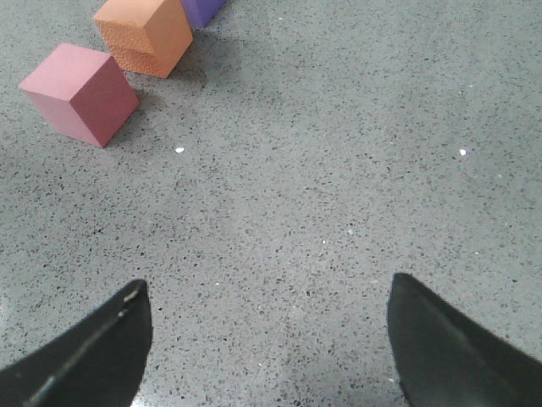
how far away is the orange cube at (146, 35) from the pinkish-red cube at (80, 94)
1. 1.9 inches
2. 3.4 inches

2. 3.4 inches

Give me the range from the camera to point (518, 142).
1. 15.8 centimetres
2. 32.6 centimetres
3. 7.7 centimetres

2. 32.6 centimetres

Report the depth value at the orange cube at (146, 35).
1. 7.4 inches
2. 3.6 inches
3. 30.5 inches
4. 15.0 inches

4. 15.0 inches

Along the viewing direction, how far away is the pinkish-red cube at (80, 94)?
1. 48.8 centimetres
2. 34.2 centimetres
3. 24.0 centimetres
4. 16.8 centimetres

2. 34.2 centimetres

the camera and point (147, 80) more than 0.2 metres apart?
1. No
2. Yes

2. Yes

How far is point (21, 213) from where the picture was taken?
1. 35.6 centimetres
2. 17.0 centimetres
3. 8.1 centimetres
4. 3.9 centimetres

1. 35.6 centimetres

